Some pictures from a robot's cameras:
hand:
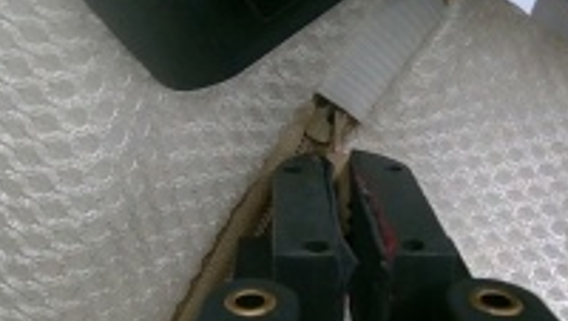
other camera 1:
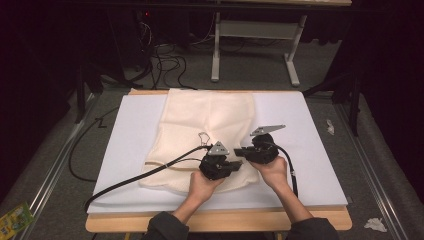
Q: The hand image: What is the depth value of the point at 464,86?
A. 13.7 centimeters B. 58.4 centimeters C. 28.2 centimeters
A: A. 13.7 centimeters
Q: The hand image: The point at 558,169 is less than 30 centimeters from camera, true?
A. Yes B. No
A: A. Yes
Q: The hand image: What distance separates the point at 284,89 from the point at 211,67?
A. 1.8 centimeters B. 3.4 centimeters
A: B. 3.4 centimeters
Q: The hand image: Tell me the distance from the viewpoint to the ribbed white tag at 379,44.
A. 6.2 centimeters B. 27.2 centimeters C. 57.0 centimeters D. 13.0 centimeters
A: D. 13.0 centimeters
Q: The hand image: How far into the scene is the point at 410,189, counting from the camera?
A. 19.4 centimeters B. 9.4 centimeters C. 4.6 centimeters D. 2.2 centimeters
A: B. 9.4 centimeters
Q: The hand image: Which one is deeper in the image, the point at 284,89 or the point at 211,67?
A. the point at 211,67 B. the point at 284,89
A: B. the point at 284,89
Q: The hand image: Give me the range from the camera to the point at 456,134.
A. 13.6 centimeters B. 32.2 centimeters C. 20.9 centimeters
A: A. 13.6 centimeters
